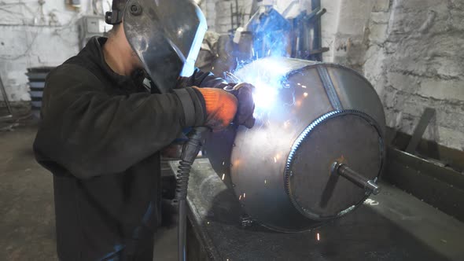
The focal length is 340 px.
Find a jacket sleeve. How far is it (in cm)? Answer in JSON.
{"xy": [106, 123], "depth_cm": 69.8}
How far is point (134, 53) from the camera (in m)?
0.879
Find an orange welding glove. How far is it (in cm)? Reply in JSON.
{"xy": [219, 108], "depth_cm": 80.1}
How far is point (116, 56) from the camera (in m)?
0.900
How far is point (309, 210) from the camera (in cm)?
94.4
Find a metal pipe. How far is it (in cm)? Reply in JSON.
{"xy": [355, 178], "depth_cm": 86.3}
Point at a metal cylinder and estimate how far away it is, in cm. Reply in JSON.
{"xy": [302, 144], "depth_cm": 87.6}
